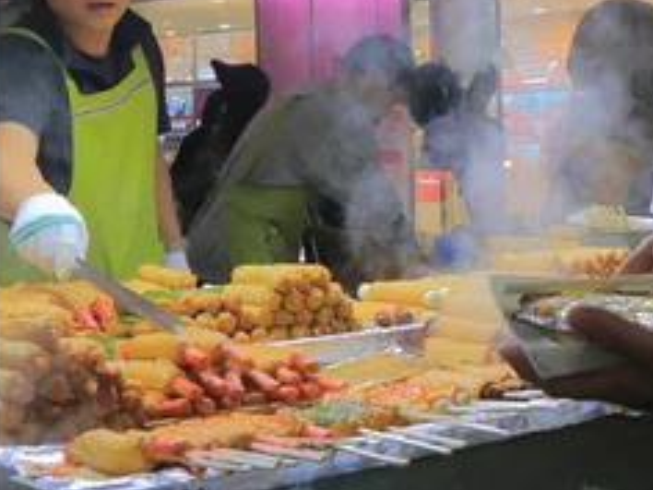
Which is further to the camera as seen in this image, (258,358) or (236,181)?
(236,181)

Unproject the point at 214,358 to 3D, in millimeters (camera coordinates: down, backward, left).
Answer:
(236, -2532, 234)

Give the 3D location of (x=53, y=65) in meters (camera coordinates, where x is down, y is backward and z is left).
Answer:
(-0.61, -3.97, 0.91)

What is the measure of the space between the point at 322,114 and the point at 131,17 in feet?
2.94

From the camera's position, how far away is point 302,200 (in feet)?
16.3

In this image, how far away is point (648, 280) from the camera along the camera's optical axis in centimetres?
160

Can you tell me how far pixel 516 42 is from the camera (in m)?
10.3

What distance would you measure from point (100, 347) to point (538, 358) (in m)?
1.42

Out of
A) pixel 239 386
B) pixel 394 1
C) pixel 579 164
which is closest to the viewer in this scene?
pixel 239 386

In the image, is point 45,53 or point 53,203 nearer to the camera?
point 53,203

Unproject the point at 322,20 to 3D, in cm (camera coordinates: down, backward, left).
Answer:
(-196, -1015, 4)

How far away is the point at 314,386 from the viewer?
251 cm

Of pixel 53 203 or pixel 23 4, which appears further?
pixel 23 4

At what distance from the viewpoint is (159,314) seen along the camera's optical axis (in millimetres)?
2940

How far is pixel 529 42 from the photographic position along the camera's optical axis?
10.4 meters

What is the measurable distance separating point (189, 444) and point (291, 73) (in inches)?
334

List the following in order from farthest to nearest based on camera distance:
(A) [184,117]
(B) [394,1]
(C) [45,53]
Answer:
(A) [184,117]
(B) [394,1]
(C) [45,53]

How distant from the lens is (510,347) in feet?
4.43

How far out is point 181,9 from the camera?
11587mm

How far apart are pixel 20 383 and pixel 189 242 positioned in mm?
2779

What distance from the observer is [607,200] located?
610cm

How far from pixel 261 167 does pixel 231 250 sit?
365mm

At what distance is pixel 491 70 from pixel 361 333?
5.83m
